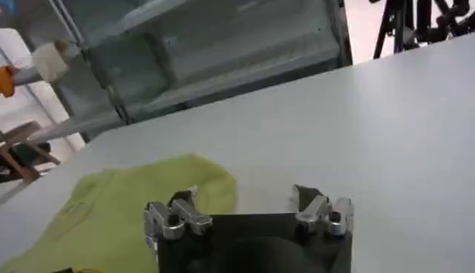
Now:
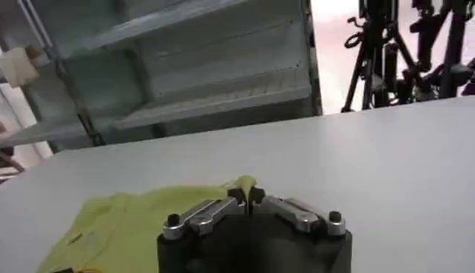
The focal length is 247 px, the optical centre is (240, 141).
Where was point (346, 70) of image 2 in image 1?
[371, 28]
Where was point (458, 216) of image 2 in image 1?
out of view
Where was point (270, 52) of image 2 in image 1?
[290, 19]
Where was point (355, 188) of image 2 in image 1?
[418, 109]
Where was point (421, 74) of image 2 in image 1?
[456, 19]
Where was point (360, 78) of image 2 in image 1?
[387, 35]
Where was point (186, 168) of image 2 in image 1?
[237, 122]
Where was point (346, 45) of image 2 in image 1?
[371, 0]
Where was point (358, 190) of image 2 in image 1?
[421, 111]
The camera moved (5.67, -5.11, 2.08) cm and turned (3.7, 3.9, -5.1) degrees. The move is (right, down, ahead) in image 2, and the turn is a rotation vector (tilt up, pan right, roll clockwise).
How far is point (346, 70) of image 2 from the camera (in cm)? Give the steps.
Match in image 1: (371, 28)
Lens distortion: small
Without the rotation = (371, 28) rotated by (-3.7, -3.9, 5.1) degrees = (355, 61)
Parallax in x = 355 - 346 = 9 px, too small to triangulate
Depth by eye ≈ 120.1 cm
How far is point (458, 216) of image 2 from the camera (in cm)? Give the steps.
Match in image 1: out of view, so can't triangulate
Depth by eye ≈ 20.8 cm
